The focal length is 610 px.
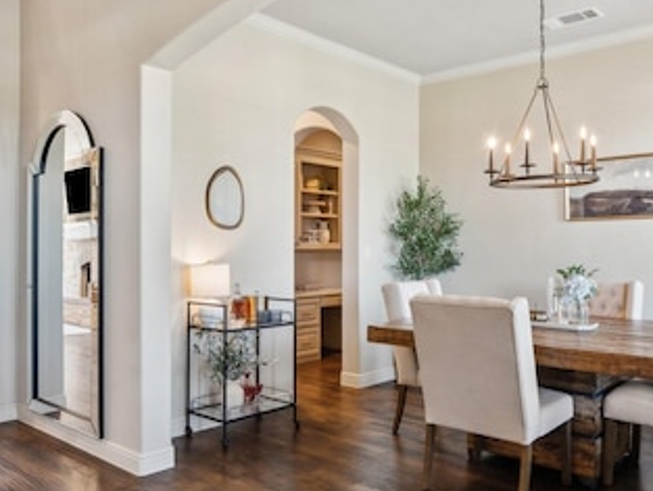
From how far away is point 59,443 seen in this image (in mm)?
3791

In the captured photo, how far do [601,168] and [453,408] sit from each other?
285 cm

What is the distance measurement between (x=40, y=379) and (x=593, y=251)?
170 inches

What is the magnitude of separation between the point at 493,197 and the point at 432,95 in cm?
122

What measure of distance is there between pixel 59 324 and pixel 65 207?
2.57 ft

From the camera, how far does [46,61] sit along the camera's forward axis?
13.4 feet

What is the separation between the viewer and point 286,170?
4824 millimetres

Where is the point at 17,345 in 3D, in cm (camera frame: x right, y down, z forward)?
(-224, 72, 432)

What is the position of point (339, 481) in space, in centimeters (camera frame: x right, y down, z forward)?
(6, 124, 324)

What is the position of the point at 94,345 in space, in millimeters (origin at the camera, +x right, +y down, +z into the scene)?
(-1376, 592, 3560)

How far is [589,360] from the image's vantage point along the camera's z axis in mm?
2948

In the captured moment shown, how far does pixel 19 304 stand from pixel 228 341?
1.59m

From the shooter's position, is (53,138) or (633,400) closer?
(633,400)

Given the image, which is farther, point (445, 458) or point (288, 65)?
point (288, 65)

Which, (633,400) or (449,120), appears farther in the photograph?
(449,120)

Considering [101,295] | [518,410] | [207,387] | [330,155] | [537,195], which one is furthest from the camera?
[330,155]

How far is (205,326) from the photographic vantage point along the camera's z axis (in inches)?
158

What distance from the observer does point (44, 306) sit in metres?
4.13

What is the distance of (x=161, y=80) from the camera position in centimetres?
340

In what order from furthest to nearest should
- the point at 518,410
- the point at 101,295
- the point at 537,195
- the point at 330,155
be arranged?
1. the point at 330,155
2. the point at 537,195
3. the point at 101,295
4. the point at 518,410

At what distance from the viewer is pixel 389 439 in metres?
3.95

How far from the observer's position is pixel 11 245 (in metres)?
4.33

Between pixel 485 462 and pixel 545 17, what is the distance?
3.17 metres
